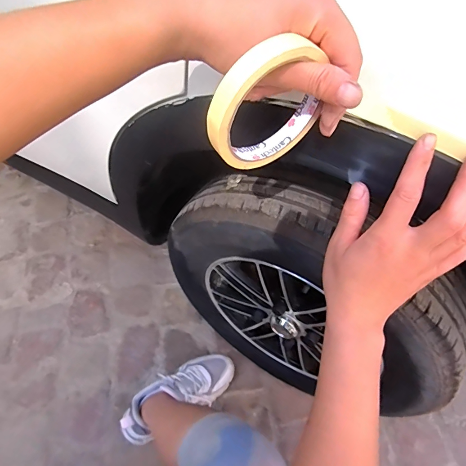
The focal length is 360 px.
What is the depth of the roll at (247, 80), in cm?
24.4
